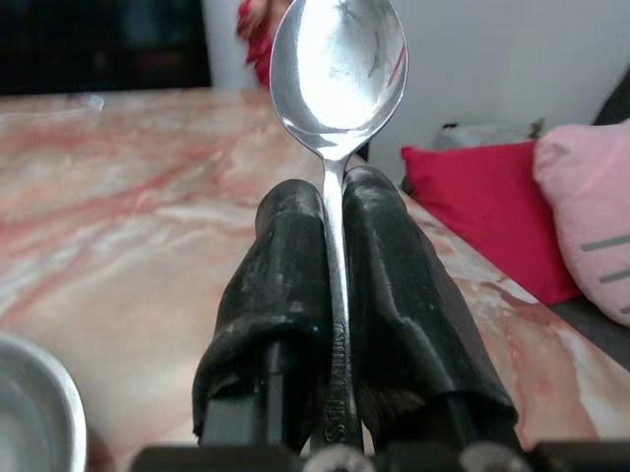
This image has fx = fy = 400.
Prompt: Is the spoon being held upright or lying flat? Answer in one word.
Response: Upright

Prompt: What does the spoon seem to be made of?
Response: The spoon seems to be made of shiny metal.

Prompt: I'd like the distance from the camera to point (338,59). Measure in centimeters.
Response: The estimated depth of point (338,59) from the camera is 11.5 centimeters.

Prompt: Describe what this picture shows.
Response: Two black gripper fingers hold a silver spoon upright above a pink and cream marbled surface, with part of a metal dish at the left and red and pink cushions at the right.

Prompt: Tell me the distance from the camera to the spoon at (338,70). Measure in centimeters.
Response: The distance between the lens and the spoon at (338,70) is 11.4 centimeters.

